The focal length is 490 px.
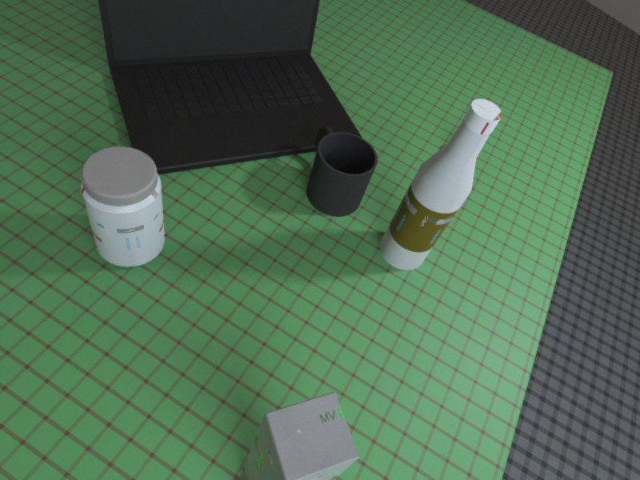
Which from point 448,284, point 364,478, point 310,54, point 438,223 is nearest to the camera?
point 364,478

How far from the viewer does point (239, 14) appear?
72.7cm

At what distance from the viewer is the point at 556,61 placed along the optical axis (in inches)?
40.33

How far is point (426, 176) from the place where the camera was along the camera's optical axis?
509 millimetres

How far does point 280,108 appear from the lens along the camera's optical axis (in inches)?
28.73

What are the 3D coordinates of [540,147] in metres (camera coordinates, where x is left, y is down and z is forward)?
(-0.375, -0.157, 0.831)

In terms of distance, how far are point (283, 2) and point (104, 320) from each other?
1.745 ft

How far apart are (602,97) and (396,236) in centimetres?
67.9

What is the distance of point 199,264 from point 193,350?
104 millimetres

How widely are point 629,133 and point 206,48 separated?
91.04 inches

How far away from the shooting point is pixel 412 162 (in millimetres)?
740

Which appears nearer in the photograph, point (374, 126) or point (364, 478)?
point (364, 478)

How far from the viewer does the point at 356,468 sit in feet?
1.522

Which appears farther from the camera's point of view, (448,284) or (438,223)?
(448,284)

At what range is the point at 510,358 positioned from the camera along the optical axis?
571 millimetres

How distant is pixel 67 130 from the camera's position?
63.3 cm

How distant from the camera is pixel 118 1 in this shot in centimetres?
64.6

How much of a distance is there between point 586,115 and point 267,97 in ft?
2.011

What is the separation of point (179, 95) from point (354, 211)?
0.991ft

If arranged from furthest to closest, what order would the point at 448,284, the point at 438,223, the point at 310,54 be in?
1. the point at 310,54
2. the point at 448,284
3. the point at 438,223

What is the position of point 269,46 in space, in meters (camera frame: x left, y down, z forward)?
(0.082, -0.313, 0.786)

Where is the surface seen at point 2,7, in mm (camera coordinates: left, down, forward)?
(489, -357, 750)
